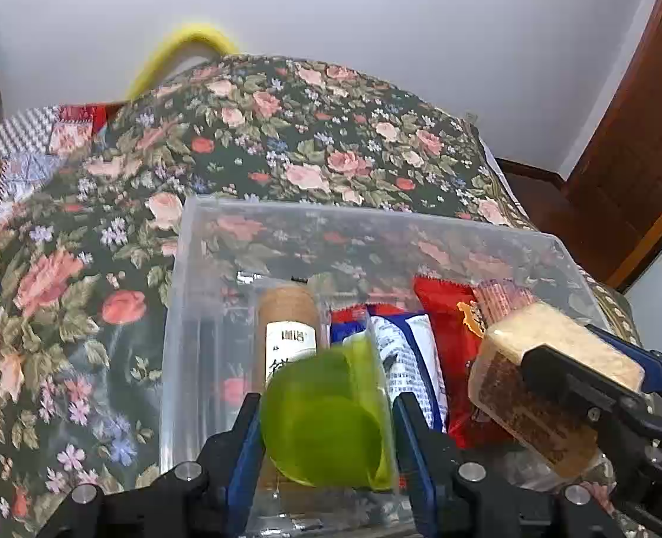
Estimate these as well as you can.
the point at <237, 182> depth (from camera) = 37.8 cm
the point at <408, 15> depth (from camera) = 119.4 cm
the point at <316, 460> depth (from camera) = 8.2 cm
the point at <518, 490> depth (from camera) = 6.3 cm
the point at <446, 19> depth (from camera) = 122.1 cm
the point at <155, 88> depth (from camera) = 58.6 cm
